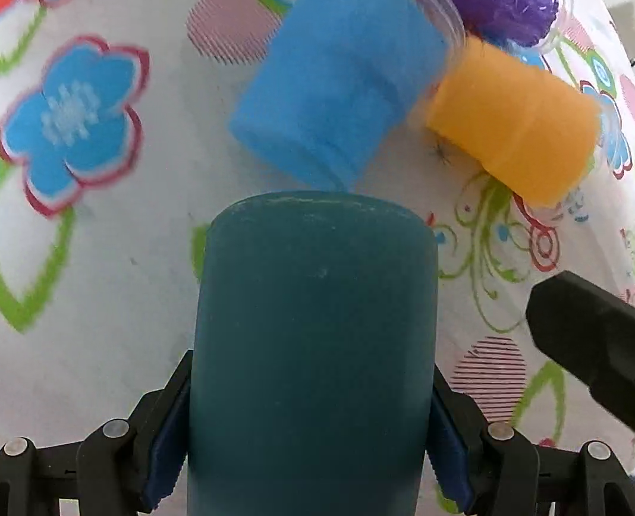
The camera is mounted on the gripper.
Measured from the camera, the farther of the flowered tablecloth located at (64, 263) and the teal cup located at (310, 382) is the flowered tablecloth.
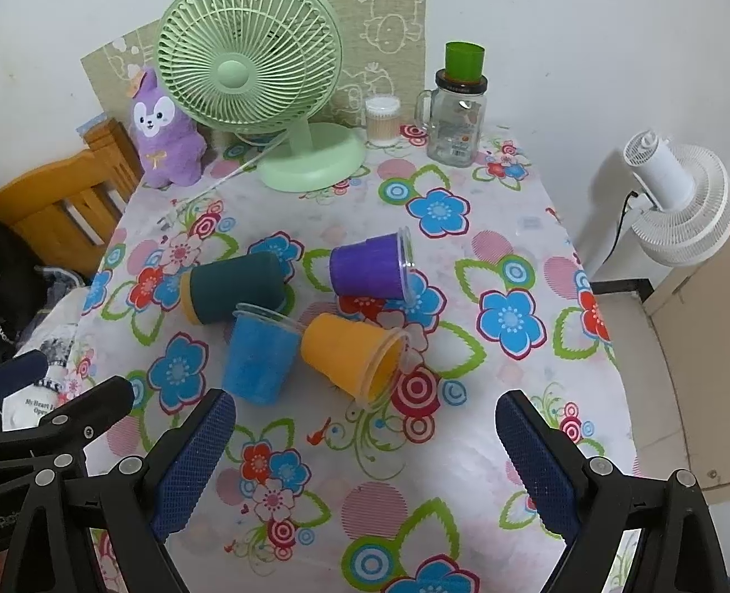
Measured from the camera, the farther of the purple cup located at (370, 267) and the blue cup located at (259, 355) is the purple cup.
